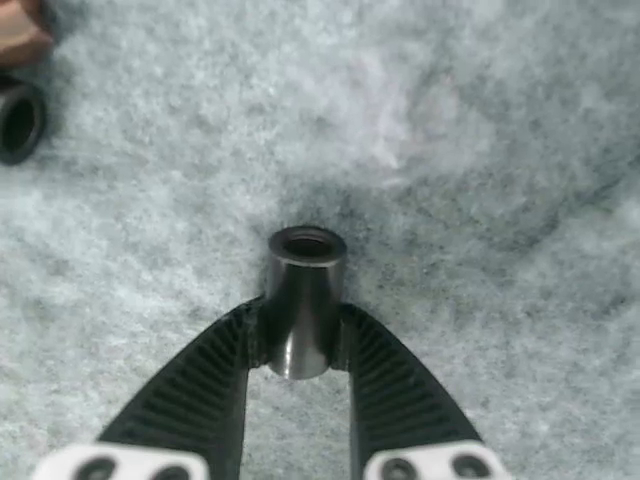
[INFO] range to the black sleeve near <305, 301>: 4 inches
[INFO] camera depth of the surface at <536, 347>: 5 inches
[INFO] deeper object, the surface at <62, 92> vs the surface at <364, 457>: the surface at <62, 92>
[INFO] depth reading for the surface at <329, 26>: 4 inches
